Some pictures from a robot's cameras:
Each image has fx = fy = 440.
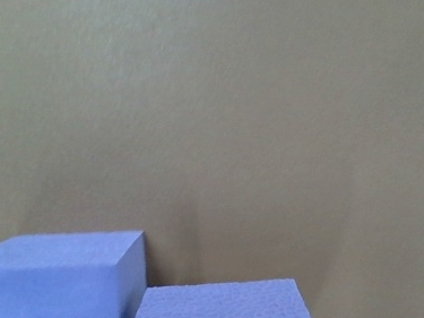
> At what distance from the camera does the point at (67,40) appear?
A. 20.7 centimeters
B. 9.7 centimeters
A. 20.7 centimeters
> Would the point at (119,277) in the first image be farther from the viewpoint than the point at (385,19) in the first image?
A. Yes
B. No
B. No
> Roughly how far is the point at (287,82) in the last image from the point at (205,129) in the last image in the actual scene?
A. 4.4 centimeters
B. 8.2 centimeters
A. 4.4 centimeters
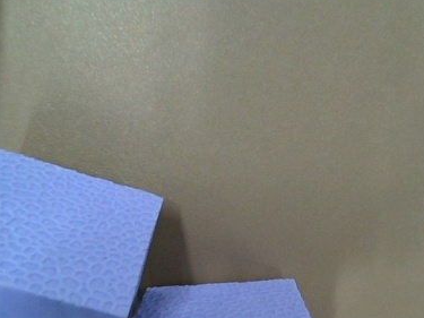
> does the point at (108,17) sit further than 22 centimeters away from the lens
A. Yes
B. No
B. No
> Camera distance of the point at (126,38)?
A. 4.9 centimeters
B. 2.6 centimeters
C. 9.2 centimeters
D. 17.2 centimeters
D. 17.2 centimeters
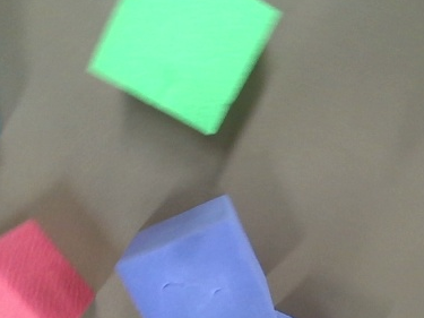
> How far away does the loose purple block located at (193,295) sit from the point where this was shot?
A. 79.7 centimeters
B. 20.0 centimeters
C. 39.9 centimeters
B. 20.0 centimeters
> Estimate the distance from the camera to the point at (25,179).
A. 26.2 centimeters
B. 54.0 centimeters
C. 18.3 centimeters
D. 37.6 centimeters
A. 26.2 centimeters
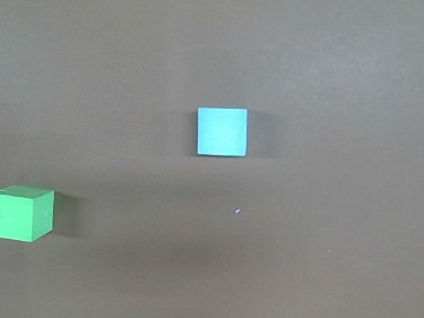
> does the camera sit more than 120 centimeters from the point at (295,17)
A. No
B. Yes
A. No
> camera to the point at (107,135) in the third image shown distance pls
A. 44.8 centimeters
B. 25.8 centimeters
B. 25.8 centimeters
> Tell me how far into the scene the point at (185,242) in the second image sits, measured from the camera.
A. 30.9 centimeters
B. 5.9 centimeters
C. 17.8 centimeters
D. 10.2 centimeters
C. 17.8 centimeters
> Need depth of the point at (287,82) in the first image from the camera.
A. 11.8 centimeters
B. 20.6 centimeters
B. 20.6 centimeters
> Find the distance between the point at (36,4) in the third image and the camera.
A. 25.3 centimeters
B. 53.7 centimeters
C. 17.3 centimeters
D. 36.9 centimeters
A. 25.3 centimeters
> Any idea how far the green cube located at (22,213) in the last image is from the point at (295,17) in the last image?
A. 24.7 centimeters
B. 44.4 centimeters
B. 44.4 centimeters
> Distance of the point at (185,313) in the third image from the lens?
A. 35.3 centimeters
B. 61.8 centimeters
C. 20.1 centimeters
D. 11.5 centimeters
C. 20.1 centimeters
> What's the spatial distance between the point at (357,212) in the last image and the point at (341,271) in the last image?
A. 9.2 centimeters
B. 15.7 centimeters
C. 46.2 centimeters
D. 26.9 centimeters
A. 9.2 centimeters
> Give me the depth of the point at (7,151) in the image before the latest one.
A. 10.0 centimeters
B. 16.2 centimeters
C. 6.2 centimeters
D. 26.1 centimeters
D. 26.1 centimeters
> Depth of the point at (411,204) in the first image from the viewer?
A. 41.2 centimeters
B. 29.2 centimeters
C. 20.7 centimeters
C. 20.7 centimeters
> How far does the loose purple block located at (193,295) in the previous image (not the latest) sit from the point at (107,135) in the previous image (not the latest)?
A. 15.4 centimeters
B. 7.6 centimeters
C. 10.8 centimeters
C. 10.8 centimeters
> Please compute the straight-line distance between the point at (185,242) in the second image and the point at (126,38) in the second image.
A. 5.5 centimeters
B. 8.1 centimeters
B. 8.1 centimeters
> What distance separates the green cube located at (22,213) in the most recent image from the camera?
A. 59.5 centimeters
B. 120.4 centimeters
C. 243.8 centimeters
A. 59.5 centimeters
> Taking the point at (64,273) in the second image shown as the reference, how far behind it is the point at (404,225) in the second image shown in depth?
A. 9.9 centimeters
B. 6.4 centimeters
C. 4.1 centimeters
B. 6.4 centimeters
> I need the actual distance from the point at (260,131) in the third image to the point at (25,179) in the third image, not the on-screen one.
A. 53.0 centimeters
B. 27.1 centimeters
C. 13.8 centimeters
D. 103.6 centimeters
C. 13.8 centimeters
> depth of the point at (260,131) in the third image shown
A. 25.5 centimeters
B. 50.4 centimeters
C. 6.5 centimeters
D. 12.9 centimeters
A. 25.5 centimeters
